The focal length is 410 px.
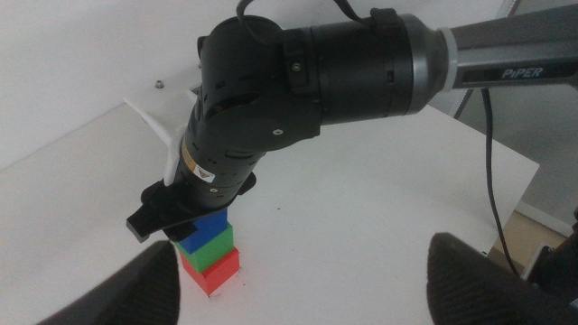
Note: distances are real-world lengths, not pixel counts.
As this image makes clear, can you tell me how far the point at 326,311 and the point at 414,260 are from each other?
0.142 m

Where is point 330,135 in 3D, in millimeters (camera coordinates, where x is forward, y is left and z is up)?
(689, -63, 49)

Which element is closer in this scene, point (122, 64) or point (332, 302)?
point (332, 302)

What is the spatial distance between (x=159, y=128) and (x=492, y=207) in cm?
47.3

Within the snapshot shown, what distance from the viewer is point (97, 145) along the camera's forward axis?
0.652 m

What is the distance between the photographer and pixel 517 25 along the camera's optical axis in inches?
9.07

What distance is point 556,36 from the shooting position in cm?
22.0

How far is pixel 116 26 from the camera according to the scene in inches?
24.79

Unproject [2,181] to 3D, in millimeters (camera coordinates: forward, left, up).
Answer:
(601, 428, -24)

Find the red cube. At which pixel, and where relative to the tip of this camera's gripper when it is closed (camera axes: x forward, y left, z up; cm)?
(214, 272), offset (35.1, 9.4, -9.5)

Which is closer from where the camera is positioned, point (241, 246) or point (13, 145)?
point (241, 246)

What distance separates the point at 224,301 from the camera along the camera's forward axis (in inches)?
19.62

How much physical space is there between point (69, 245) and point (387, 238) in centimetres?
42.5

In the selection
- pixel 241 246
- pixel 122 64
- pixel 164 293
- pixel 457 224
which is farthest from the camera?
pixel 122 64

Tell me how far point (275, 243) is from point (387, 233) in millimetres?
157

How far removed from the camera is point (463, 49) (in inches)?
8.81

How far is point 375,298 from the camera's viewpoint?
512mm

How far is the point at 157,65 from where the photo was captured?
28.86 inches
